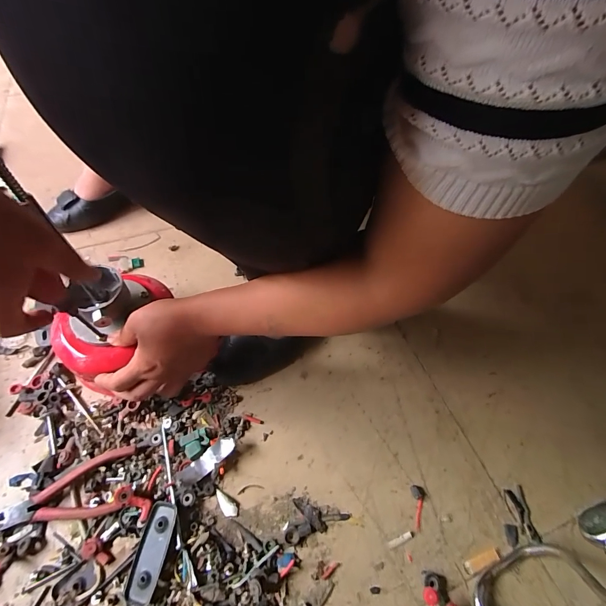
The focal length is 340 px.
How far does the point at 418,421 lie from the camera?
0.427 m

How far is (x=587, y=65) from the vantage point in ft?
0.322

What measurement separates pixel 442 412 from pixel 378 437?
92 mm

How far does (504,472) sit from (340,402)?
207 millimetres

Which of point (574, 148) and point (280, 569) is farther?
point (280, 569)

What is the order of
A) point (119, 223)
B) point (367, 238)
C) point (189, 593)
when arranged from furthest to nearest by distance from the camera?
point (119, 223)
point (189, 593)
point (367, 238)

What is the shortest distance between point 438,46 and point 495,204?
0.224 feet

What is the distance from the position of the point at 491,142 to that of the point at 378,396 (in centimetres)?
36.8

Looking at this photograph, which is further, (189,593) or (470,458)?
(470,458)

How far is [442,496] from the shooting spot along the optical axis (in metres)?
0.381

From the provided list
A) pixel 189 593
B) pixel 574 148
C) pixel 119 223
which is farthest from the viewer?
pixel 119 223

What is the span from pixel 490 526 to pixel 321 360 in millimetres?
263

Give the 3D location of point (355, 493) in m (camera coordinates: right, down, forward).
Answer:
(0.060, 0.214, 0.378)

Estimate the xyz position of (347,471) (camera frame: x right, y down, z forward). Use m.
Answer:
(0.052, 0.196, 0.392)

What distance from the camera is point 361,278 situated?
8.77 inches

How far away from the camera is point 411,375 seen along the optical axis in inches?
18.29

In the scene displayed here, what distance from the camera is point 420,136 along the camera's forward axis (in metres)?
0.137

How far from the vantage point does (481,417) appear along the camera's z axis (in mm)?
433

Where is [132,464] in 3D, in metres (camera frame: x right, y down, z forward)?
(-0.193, 0.183, 0.382)

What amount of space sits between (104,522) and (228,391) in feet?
0.590

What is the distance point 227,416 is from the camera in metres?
0.417

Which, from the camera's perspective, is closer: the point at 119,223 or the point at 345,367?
the point at 345,367

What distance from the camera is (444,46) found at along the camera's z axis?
111mm
